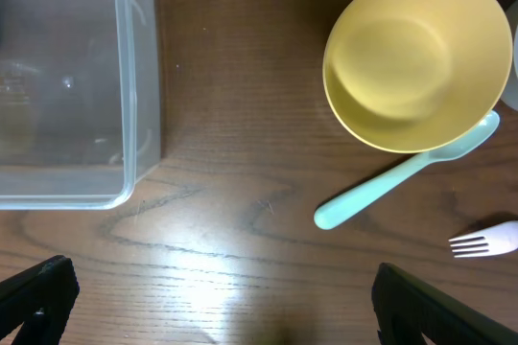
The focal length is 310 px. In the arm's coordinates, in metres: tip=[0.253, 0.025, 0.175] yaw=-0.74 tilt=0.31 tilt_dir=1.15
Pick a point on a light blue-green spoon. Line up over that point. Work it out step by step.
Light blue-green spoon: pixel (344, 206)
Spot straight below the gripper: (241, 182)
Gap right in the image: about 0.089 m
Gap up in the image: about -0.019 m
Image right, in the arm's axes = (cos(yaw), sin(yaw)) = (cos(-0.74), sin(-0.74)) = (0.738, -0.674)
Image up, in the arm's axes = (-sin(yaw), cos(yaw)) = (0.674, 0.738)
Move = gap right * image right + gap up * image up = 0.089 * (0.738, -0.674) + (-0.019) * (0.674, 0.738) = (0.053, -0.074) m
Goal = tip + move = (0.253, 0.025) + (0.053, -0.074) = (0.306, -0.049) m
Distance to move = sqrt(0.053^2 + (-0.074)^2) = 0.091 m
Lined up to begin with (within 0.02 m)? 0.091 >= 0.02, so no
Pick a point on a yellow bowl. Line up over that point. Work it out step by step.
Yellow bowl: pixel (417, 63)
Spot straight below the gripper: (241, 182)
Gap right in the image: about 0.139 m
Gap up in the image: about 0.100 m
Image right, in the arm's axes = (cos(yaw), sin(yaw)) = (cos(-0.74), sin(-0.74)) = (0.738, -0.674)
Image up, in the arm's axes = (-sin(yaw), cos(yaw)) = (0.674, 0.738)
Move = gap right * image right + gap up * image up = 0.139 * (0.738, -0.674) + 0.100 * (0.674, 0.738) = (0.170, -0.020) m
Goal = tip + move = (0.253, 0.025) + (0.170, -0.020) = (0.423, 0.005) m
Distance to move = sqrt(0.170^2 + (-0.020)^2) = 0.171 m
Lined up to begin with (within 0.02 m)? 0.171 >= 0.02, so no
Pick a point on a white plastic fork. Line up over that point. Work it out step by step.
White plastic fork: pixel (498, 240)
Spot straight below the gripper: (241, 182)
Gap right in the image: about 0.213 m
Gap up in the image: about -0.043 m
Image right, in the arm's axes = (cos(yaw), sin(yaw)) = (cos(-0.74), sin(-0.74)) = (0.738, -0.674)
Image up, in the arm's axes = (-sin(yaw), cos(yaw)) = (0.674, 0.738)
Move = gap right * image right + gap up * image up = 0.213 * (0.738, -0.674) + (-0.043) * (0.674, 0.738) = (0.128, -0.175) m
Goal = tip + move = (0.253, 0.025) + (0.128, -0.175) = (0.381, -0.150) m
Distance to move = sqrt(0.128^2 + (-0.175)^2) = 0.217 m
Lined up to begin with (within 0.02 m)? 0.217 >= 0.02, so no
